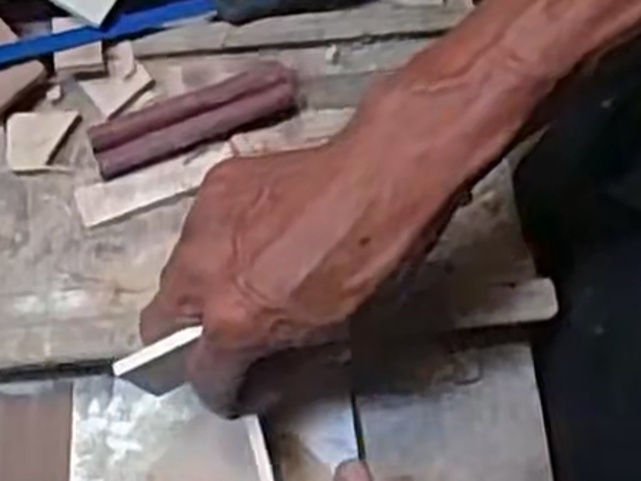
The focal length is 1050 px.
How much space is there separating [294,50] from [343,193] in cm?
15.2

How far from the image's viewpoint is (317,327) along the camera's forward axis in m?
0.380

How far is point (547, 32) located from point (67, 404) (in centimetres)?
26.3

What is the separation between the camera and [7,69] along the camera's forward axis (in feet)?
1.543

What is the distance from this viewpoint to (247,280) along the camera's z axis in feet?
1.230

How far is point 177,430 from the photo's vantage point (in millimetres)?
478

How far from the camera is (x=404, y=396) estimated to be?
1.653ft

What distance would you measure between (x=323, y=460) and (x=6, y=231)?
177mm

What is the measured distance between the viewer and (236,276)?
37.6cm

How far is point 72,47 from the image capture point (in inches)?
18.80

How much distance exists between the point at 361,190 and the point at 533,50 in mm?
76

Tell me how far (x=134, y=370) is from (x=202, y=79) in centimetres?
15.2

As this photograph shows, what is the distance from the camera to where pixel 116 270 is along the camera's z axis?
0.476 m

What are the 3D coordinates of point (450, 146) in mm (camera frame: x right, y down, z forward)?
(45, -33, 371)

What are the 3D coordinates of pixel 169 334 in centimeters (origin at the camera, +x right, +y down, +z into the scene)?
(-5.9, 3.6, 40.8)

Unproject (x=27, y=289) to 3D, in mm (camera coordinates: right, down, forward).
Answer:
(-133, 23, 468)

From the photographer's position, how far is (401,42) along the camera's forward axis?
20.21 inches
